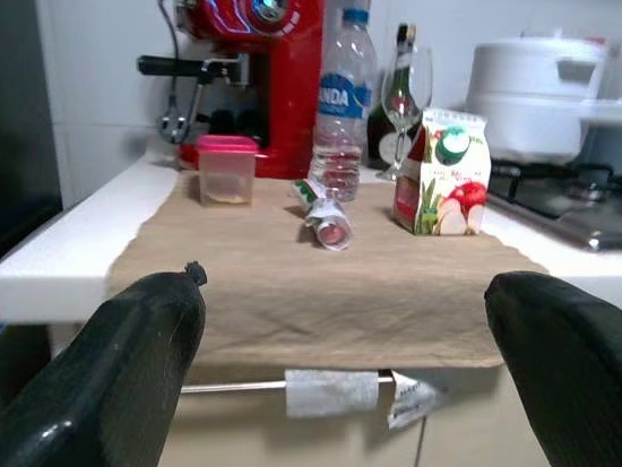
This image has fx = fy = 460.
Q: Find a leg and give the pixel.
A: not found
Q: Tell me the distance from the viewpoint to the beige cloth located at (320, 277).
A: approx. 32.2 cm
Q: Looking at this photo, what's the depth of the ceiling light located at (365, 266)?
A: can't see any ceiling light
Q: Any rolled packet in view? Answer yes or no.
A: yes
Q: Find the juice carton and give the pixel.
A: (441, 173)
